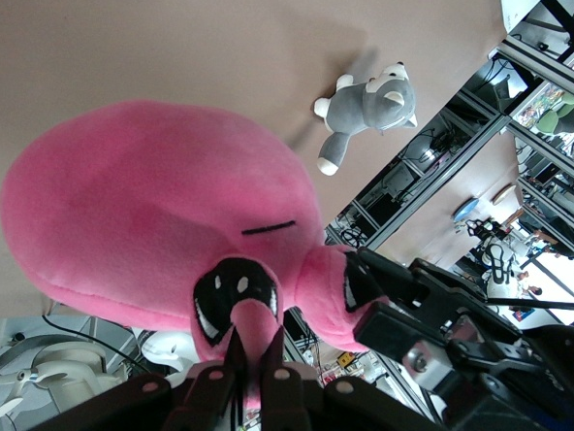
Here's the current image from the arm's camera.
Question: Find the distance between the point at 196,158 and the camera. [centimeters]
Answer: 19.3 centimeters

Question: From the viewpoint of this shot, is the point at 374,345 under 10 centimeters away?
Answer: No

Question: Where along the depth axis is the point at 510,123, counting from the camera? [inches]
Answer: 63.4 inches

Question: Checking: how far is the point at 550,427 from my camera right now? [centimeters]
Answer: 19.2 centimeters

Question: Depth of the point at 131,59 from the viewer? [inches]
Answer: 20.6 inches

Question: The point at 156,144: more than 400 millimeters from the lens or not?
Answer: No

